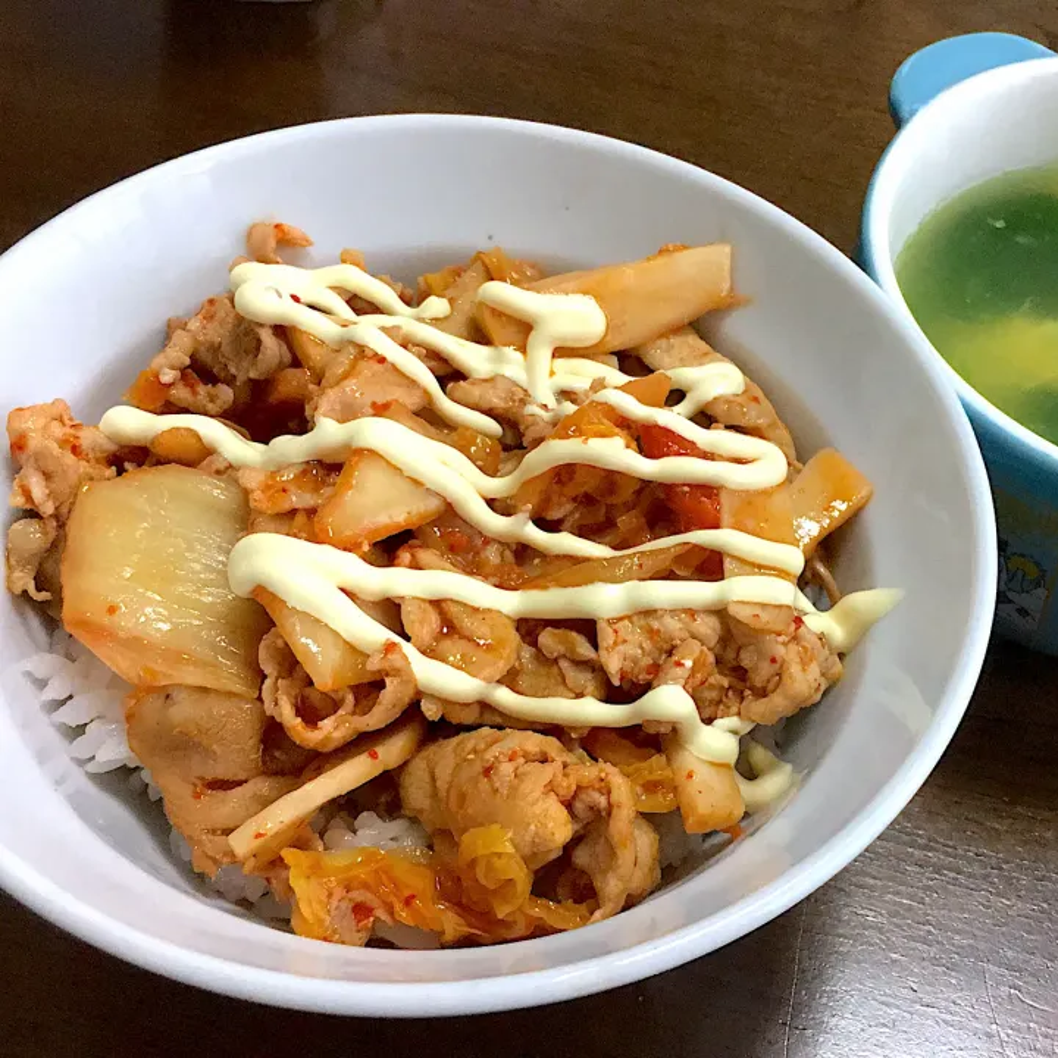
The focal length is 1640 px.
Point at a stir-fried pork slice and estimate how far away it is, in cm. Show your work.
Position in the image: (538, 807)
Edge pixels: (418, 754), (656, 857)
Span in pixels = sqrt((656 - 418)**2 + (857 - 754)**2) = 259 px
Actual span ~ 4.3 cm
Depth = focal length * actual span / span in pixels = 1640 * 4.3 / 259 = 27.2 cm
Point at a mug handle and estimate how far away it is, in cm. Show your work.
Position in the image: (954, 66)
Edge pixels: (891, 93), (1030, 40)
Span in pixels = sqrt((1030 - 891)**2 + (93 - 40)**2) = 149 px
Actual span ~ 3.2 cm
Depth = focal length * actual span / span in pixels = 1640 * 3.2 / 149 = 35.2 cm
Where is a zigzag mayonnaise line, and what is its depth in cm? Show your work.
Position in the image: (469, 491)
Edge pixels: (116, 409), (857, 638)
Span in pixels = sqrt((857 - 116)**2 + (638 - 409)**2) = 776 px
Actual span ~ 14.2 cm
Depth = focal length * actual span / span in pixels = 1640 * 14.2 / 776 = 30.0 cm
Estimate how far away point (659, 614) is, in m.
0.293
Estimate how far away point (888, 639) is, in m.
0.299
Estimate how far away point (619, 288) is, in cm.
33.2
